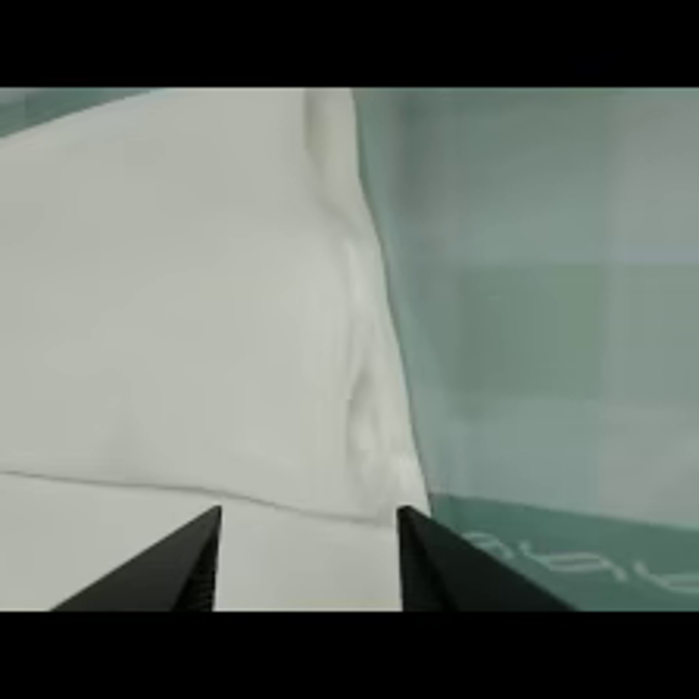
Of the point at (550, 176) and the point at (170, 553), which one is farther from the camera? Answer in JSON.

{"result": "point at (550, 176)"}

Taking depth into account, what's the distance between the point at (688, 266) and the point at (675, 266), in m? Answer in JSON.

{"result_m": 0.003}

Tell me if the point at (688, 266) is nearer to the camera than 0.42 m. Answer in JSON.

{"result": true}

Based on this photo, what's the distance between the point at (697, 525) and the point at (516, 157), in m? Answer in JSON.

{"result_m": 0.124}

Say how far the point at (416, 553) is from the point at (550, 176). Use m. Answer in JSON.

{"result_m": 0.106}

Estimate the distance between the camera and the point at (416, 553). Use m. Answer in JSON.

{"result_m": 0.174}

